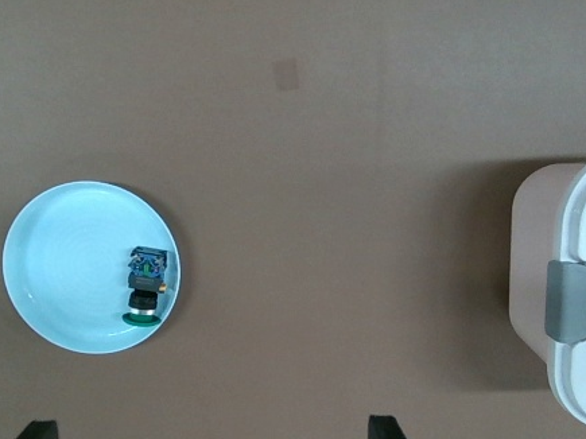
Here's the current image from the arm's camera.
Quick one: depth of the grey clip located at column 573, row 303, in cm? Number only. 40.1
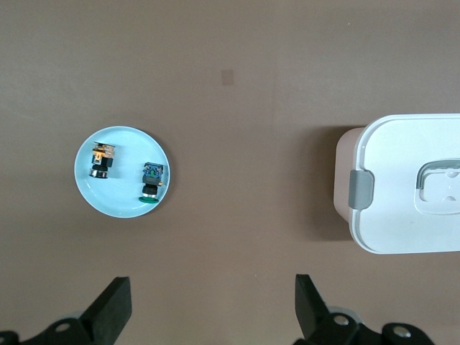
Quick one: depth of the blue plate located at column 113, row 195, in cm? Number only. 57.2
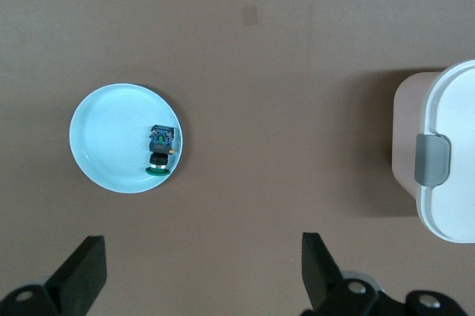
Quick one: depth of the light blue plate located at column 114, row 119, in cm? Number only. 55.1
